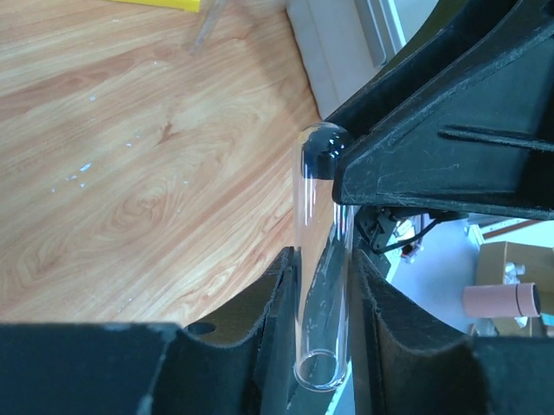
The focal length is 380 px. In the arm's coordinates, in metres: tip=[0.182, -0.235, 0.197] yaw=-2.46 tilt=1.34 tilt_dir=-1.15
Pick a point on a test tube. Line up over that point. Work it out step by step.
Test tube: pixel (323, 218)
Spot straight below the gripper: (123, 291)
Offset right in the picture: about -0.024 m (measured parallel to the ground, though from here the point appears right of the landing spot)
Offset up in the picture: about 0.005 m
Picture right, in the arm's axes = (cos(yaw), sin(yaw)) = (cos(-2.46), sin(-2.46)) = (-0.777, -0.630)
Picture up, in the arm's axes = (-sin(yaw), cos(yaw)) = (0.630, -0.777)
Move = offset right * picture right + offset up * picture up = -0.024 * (-0.777, -0.630) + 0.005 * (0.630, -0.777) = (0.022, 0.011) m
New position = tip + move = (0.182, -0.235) + (0.022, 0.011) = (0.204, -0.224) m
Distance to move = sqrt(0.022^2 + 0.011^2) = 0.025 m
Lined up before moving (within 0.02 m)? 0.025 >= 0.02, so no
